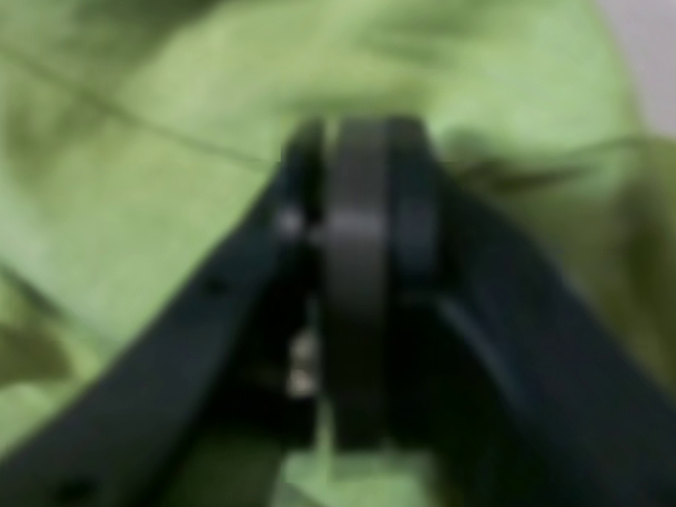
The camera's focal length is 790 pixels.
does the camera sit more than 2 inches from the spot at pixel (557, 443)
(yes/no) Yes
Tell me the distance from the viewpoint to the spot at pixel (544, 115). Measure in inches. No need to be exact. Around 5 inches
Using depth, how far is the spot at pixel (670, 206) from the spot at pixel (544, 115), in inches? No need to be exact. Around 1 inch
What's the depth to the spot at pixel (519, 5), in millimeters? Around 128 millimeters
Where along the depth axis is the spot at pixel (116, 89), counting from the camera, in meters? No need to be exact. Around 0.15 meters
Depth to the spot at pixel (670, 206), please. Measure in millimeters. Around 120 millimeters
